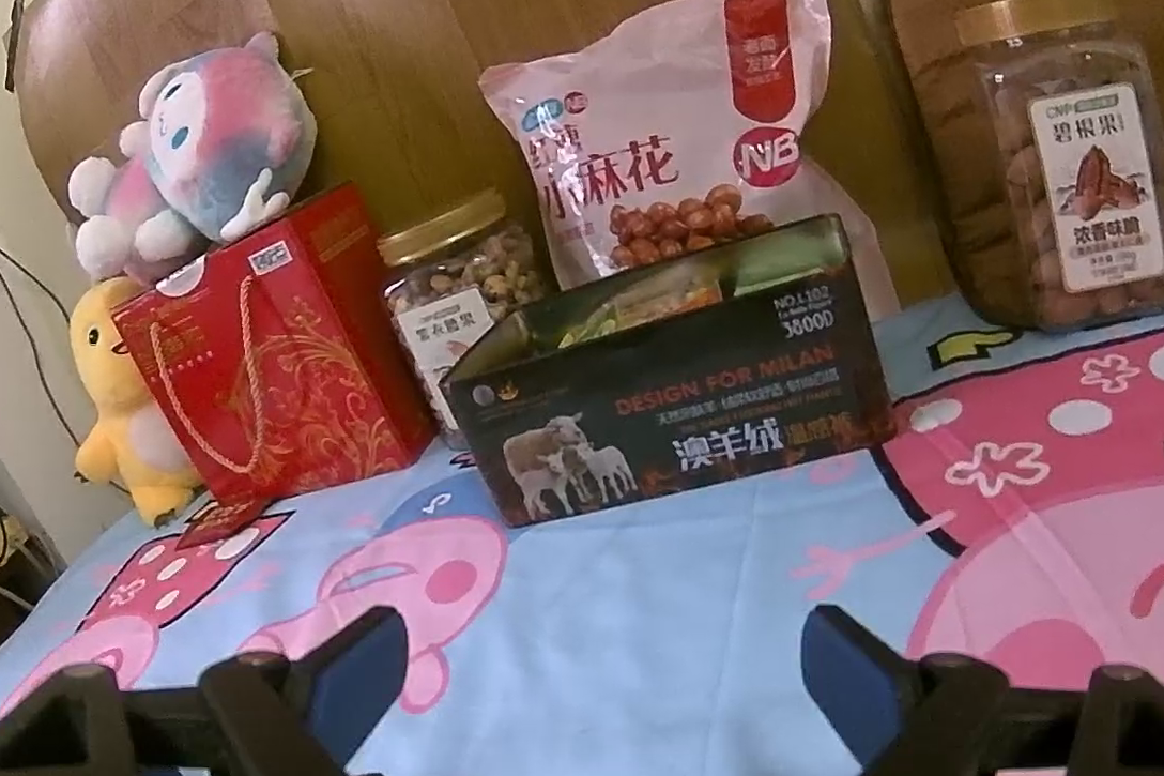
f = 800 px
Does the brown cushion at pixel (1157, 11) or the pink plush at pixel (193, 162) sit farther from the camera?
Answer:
The pink plush
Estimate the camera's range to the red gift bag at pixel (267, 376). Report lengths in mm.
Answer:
About 541 millimeters
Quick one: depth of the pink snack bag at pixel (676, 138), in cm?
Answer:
About 46.6 centimeters
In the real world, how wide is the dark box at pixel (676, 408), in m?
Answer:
About 0.200 meters
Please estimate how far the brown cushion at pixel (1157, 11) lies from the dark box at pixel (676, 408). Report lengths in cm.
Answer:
About 41.7 centimeters
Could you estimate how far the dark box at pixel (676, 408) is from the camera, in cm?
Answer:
About 36.1 centimeters
